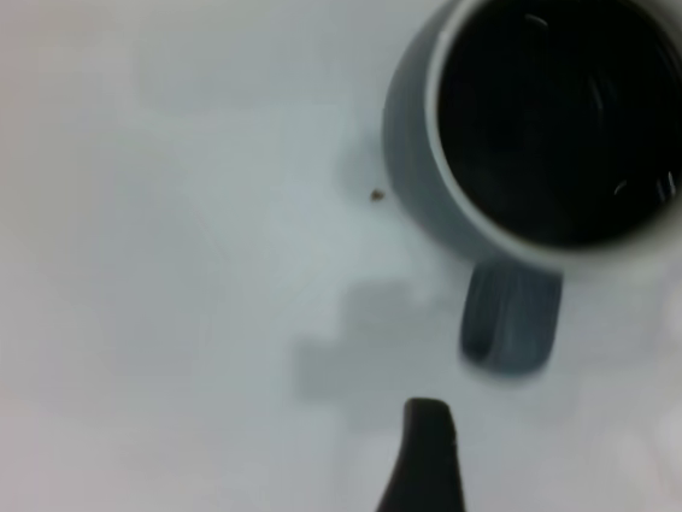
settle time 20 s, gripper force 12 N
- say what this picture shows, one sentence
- A blurry close-up from above of a grey mug with a dark interior on a white surface, with a black tip entering from the bottom edge.
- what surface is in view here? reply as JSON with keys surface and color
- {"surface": "smooth flat surface", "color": "white"}
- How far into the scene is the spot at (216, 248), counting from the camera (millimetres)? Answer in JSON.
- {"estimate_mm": 281}
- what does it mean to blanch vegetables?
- boil briefly, then chill in ice water
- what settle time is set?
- 20 s
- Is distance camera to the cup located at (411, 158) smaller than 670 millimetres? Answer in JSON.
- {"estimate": true}
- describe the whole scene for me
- A grey mug with a pale rim and a dark interior sits at the upper right on a smooth white surface, its handle pointing toward the bottom of the image. A small brown speck lies just left of the mug, and a dark finger-like tip pokes in from the bottom edge. The image is a bit blurry, with soft shadows on the surface.
